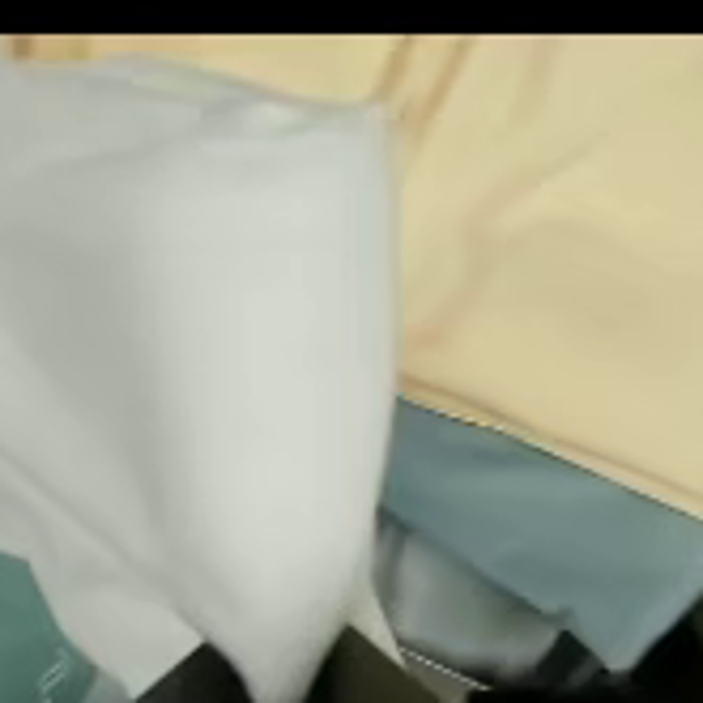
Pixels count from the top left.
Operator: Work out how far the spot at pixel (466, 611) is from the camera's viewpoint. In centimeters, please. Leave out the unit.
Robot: 45.5
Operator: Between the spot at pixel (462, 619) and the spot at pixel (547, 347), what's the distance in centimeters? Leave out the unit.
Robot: 14.6
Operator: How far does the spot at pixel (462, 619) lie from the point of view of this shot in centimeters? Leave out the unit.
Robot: 45.6
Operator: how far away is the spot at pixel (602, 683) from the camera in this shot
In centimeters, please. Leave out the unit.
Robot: 46.4
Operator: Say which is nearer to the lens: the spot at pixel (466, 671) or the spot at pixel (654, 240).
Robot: spot at pixel (654, 240)
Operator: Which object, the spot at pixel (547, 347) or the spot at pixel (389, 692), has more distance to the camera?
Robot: spot at pixel (547, 347)
